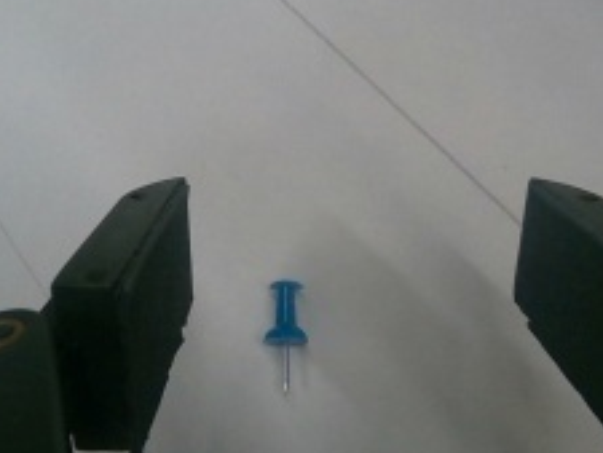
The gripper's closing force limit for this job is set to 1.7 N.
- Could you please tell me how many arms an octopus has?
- An octopus has eight arms.
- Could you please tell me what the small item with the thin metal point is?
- It is a pushpin.
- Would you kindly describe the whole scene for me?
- A blue pushpin lies on a pale, plain surface marked by thin dark lines. Dark gripper jaws are visible at the left and right sides, and a soft shadow falls across the surface.
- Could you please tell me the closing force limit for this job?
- The closing force limit is 1.7 N.
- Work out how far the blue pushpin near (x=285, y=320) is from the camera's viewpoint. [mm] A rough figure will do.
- about 122 millimeters
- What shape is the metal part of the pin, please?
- Thin, straight and pointed
